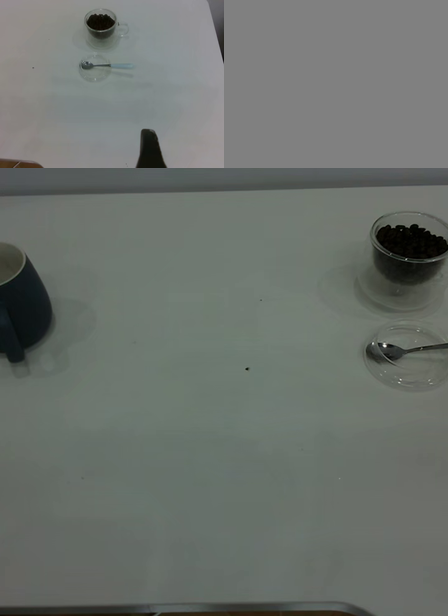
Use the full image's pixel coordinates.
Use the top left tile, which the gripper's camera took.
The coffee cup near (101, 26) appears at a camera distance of 57.5 cm.
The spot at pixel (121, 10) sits 67.8 cm from the camera.
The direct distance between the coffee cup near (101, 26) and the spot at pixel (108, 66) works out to 11.0 cm.
